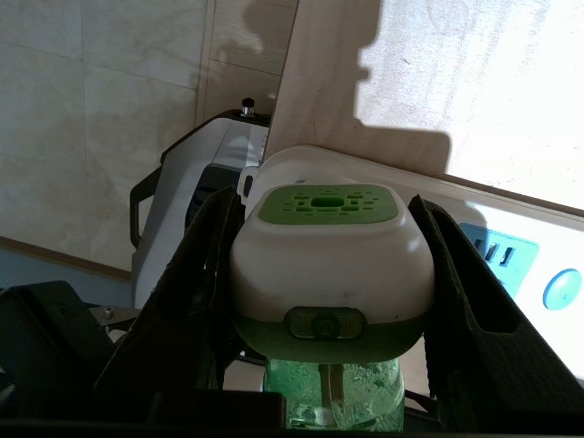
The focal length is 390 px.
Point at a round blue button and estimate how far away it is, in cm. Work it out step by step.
Location: (563, 289)
Endpoints: (545, 306), (579, 272)
Apparent span = sqrt((579 - 545)^2 + (306 - 272)^2) = 48 px
Physical span: about 2.0 cm
Depth = focal length * physical span / apparent span = 390 * 2.0 / 48 = 16.2 cm
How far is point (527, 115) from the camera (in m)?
0.17
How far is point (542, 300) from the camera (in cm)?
17.3
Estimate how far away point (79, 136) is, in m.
1.17
